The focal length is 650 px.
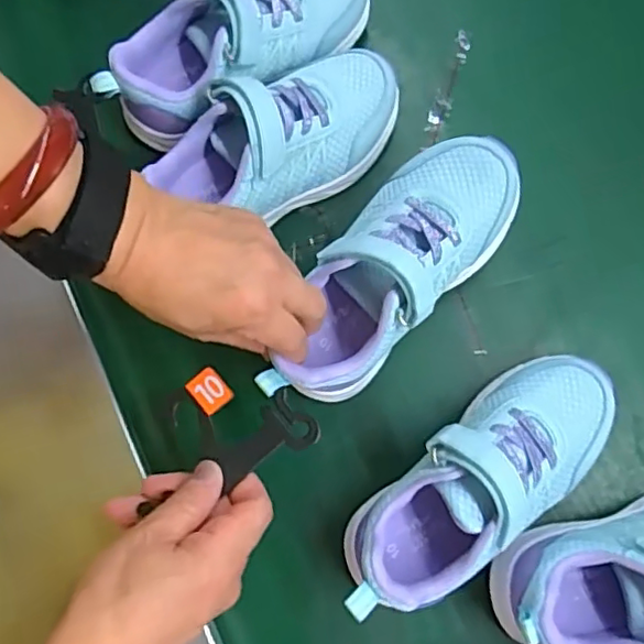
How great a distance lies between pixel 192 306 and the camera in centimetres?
31.4

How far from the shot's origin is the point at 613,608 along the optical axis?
1.234 feet

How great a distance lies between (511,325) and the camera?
1.409 ft

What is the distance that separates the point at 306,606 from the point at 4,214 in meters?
0.274

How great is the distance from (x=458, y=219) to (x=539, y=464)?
14.4 cm

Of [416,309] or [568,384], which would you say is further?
[568,384]

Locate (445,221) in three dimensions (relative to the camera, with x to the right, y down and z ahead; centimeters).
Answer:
(7.0, -5.7, 36.9)

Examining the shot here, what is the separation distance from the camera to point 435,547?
0.387 meters

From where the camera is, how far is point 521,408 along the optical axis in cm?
37.1

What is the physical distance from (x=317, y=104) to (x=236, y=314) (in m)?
0.168

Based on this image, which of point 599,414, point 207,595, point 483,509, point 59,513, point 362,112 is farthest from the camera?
point 59,513

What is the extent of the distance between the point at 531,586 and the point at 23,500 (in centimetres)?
33.8

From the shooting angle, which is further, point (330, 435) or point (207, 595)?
point (330, 435)

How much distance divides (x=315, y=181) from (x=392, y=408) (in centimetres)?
15.7

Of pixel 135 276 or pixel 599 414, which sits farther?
pixel 599 414

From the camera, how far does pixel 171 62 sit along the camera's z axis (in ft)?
1.498

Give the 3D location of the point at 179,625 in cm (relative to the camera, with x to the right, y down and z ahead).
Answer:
(-6.4, 13.6, 30.0)

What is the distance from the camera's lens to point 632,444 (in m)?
0.408

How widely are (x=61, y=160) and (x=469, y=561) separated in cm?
28.0

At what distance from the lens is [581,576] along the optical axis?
382 mm

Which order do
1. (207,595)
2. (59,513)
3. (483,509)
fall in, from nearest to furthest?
1. (207,595)
2. (483,509)
3. (59,513)

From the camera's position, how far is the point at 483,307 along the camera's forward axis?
434 millimetres

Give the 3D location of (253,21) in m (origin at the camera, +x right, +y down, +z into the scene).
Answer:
(-0.043, -0.189, 0.410)
